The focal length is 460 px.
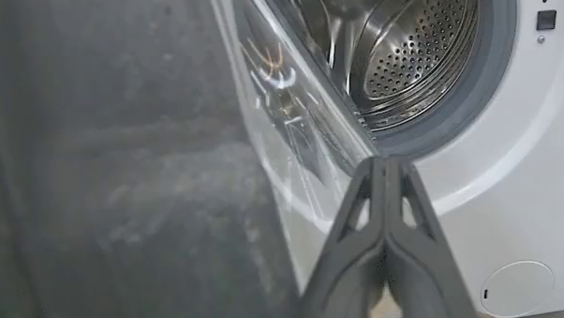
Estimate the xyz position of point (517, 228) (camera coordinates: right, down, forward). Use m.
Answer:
(0.312, 0.096, 0.568)

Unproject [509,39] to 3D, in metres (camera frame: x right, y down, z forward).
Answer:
(0.249, -0.133, 0.467)

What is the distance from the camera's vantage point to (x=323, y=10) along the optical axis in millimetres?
837

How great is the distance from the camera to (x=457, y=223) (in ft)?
1.868

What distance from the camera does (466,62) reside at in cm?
51.3

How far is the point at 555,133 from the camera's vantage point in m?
0.497

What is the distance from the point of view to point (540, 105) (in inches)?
19.63

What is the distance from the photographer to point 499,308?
2.094 ft

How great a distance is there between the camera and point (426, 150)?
543 millimetres

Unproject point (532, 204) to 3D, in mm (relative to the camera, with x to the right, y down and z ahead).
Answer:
(323, 62, 548)

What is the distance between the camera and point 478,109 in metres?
0.511

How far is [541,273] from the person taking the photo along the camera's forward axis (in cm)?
60.5
